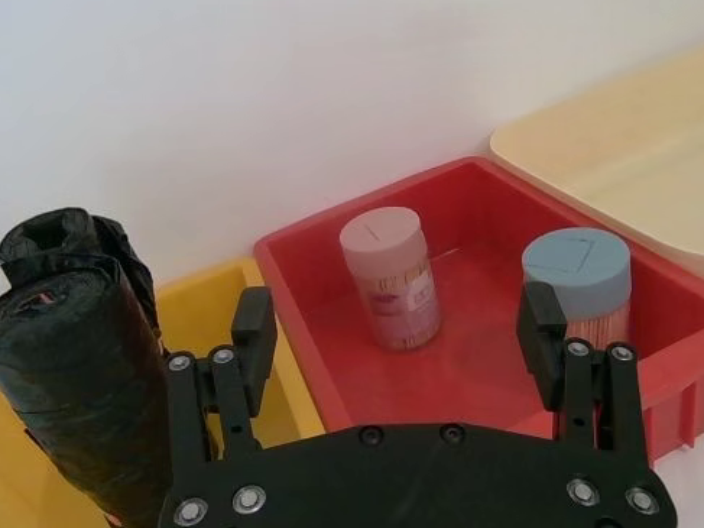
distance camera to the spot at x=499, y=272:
41.7 cm.
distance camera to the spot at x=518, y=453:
11.0 cm.
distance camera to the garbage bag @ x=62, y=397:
18.4 cm.
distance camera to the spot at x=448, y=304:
40.2 cm.
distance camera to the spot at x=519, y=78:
43.3 cm.
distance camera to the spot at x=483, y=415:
31.5 cm.
